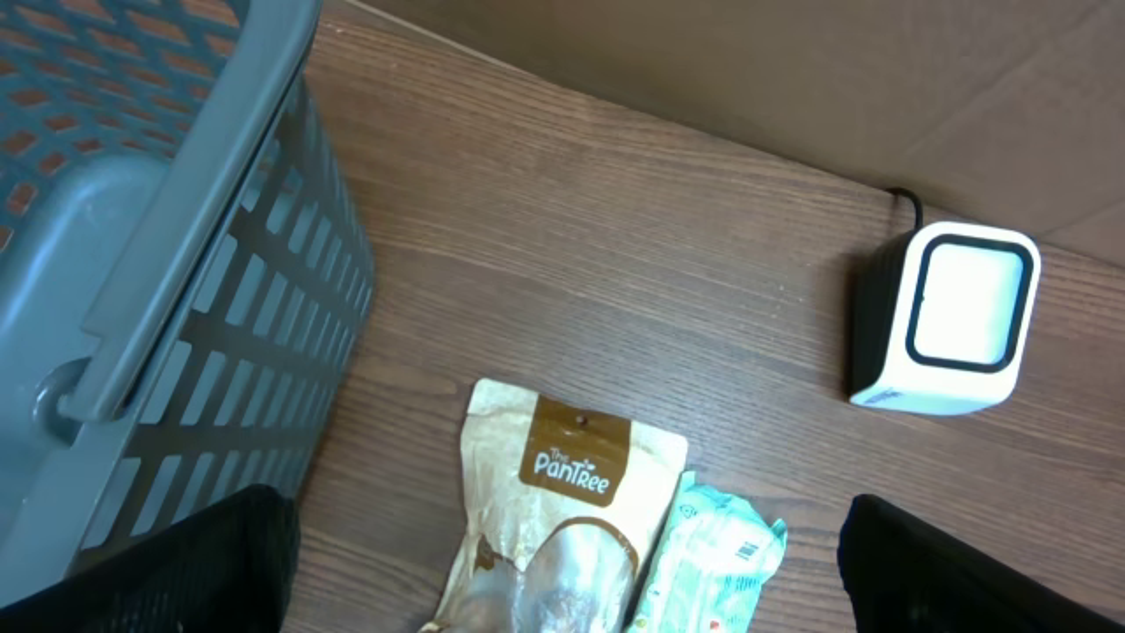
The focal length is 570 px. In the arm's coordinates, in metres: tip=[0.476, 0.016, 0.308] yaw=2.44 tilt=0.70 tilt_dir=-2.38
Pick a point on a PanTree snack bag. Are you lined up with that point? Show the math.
PanTree snack bag: pixel (572, 472)
Where the gripper would land if it went straight down: (523, 475)
Offset right in the image ≈ 0.031 m
Offset up in the image ≈ 0.002 m
Image right, in the arm's axes = (cos(yaw), sin(yaw)) = (cos(2.44), sin(2.44)) = (-0.764, 0.645)
Image up, in the arm's axes = (-sin(yaw), cos(yaw)) = (-0.645, -0.764)
Move = offset right × image right + offset up × image up = 0.031 × (-0.764, 0.645) + 0.002 × (-0.645, -0.764) = (-0.025, 0.018) m
Target = tip + move = (0.476, 0.016) + (-0.025, 0.018) = (0.451, 0.034) m
Distance to move = √((-0.025)² + 0.018²) = 0.031 m
Lined up (within 0.02 m)? 0.031 ≥ 0.02, so no
